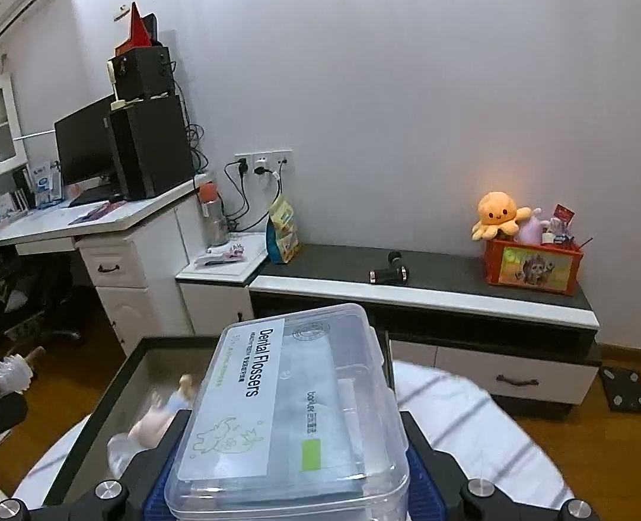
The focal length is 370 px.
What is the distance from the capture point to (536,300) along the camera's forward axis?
102.3 centimetres

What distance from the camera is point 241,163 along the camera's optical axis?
143.8 centimetres

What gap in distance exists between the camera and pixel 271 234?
1325 mm

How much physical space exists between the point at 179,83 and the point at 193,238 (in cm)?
68.5

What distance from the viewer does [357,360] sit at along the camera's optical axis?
0.395 feet

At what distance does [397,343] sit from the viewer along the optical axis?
3.710ft

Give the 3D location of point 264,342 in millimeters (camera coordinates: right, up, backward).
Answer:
(-22, -31, -139)

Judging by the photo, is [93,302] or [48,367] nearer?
[48,367]

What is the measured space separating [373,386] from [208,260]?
4.358ft

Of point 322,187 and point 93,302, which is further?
point 93,302

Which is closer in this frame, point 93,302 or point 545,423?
point 545,423

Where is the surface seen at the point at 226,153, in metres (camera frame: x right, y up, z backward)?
(-0.380, 0.453, -1.450)

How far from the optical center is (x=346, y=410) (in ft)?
0.322

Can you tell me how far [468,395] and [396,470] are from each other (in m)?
0.310

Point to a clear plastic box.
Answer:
[287, 430]

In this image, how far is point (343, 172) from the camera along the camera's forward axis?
135.3cm

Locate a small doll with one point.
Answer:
(163,418)

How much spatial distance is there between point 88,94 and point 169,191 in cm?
91.9

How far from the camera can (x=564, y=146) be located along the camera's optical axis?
41.15 inches
